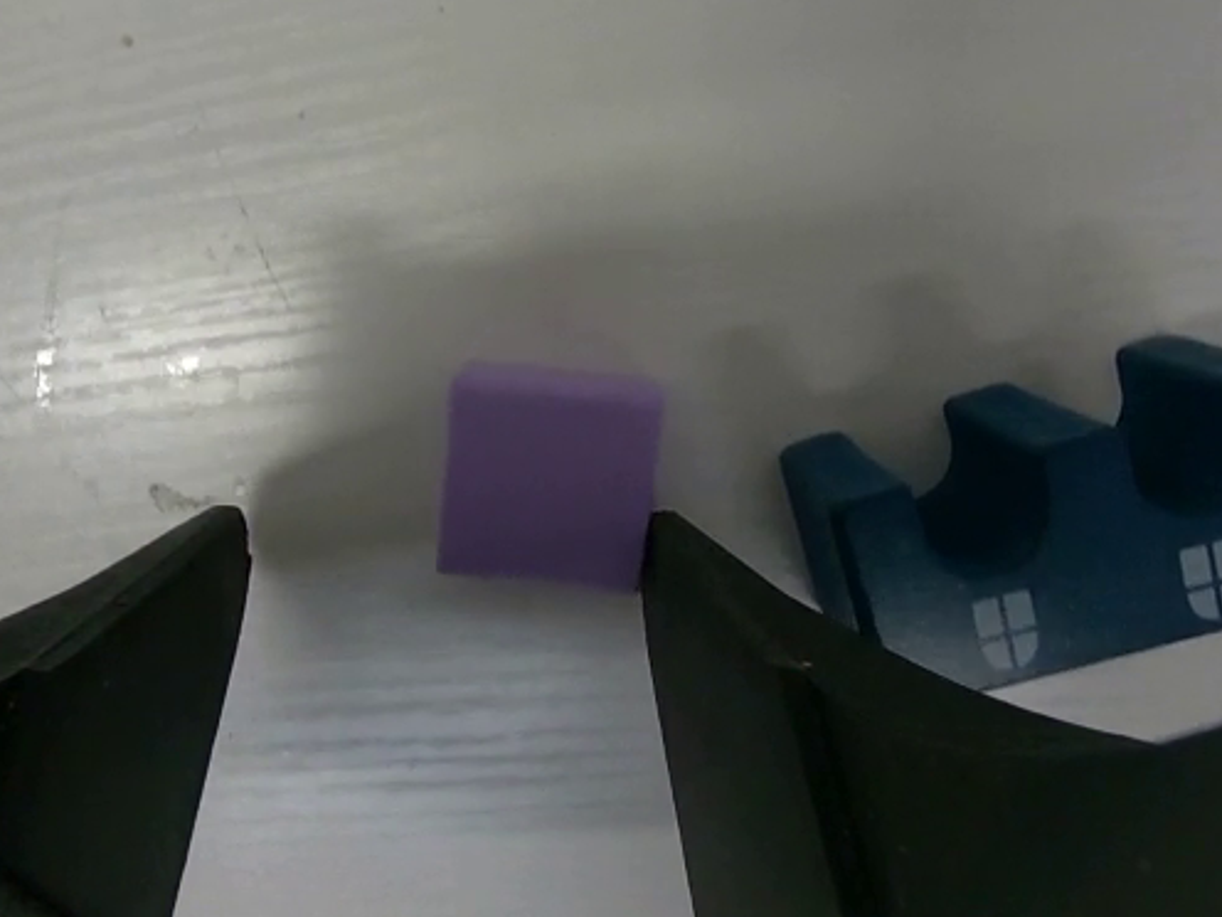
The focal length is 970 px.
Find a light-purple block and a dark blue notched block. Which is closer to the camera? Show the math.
Light-purple block: pixel (550, 464), depth ~ 14.1 cm
Dark blue notched block: pixel (1077, 541), depth ~ 11.6 cm
Comparison: 11.6 < 14.1
Closer: dark blue notched block
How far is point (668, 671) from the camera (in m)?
0.128
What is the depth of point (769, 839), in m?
0.084
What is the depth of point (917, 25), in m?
0.132
